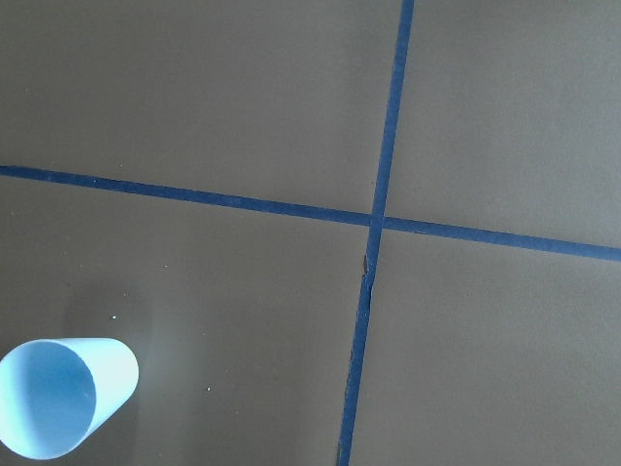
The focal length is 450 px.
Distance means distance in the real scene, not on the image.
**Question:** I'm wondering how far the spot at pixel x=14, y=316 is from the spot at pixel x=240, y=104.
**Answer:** 26.7 cm

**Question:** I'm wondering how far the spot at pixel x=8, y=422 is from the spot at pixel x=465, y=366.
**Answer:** 33.1 cm

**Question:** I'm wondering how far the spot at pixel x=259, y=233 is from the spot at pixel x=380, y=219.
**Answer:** 10.1 cm

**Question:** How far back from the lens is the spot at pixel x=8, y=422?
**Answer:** 30.3 cm

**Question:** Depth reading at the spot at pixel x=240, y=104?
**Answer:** 38.8 cm

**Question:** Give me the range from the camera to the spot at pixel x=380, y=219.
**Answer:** 37.2 cm

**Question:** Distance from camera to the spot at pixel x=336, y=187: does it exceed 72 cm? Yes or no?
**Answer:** No

